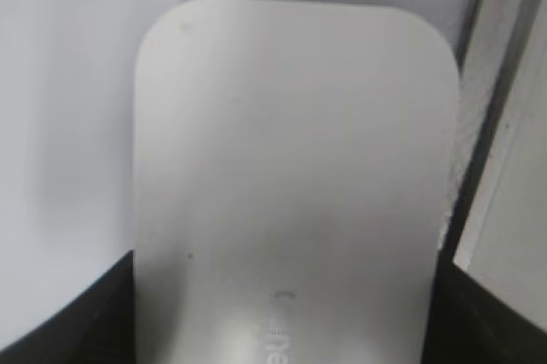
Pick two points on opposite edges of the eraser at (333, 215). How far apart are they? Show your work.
True span ≈ 5.9 cm
Edge pixels: (137, 215), (441, 215)
Span in the image = 441 − 137 = 304 px
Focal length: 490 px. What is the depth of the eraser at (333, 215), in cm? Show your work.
Depth = focal length × true span ÷ span in the image = 490 × 5.9 ÷ 304 = 9.5 cm
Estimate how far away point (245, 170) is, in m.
0.093
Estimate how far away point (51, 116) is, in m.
0.123
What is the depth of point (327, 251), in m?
0.095
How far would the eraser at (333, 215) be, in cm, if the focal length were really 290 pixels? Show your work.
Depth = focal length × true span ÷ span in the image = 290 × 5.9 ÷ 304 = 5.6 cm
